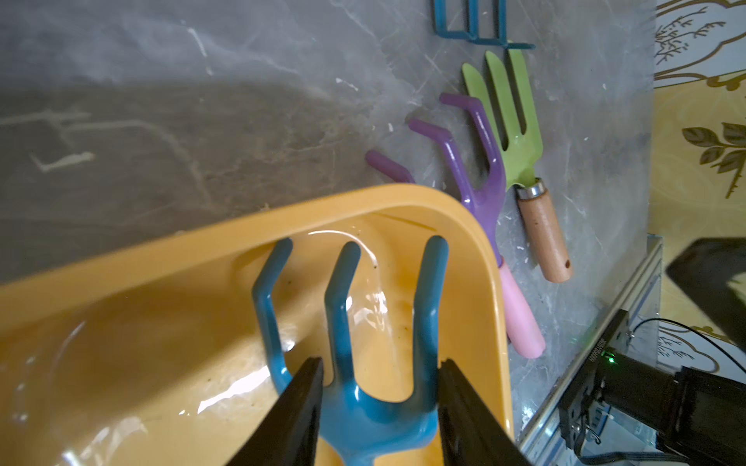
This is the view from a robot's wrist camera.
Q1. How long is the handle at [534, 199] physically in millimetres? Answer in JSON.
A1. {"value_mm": 88}

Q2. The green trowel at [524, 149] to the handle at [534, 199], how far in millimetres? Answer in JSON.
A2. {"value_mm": 39}

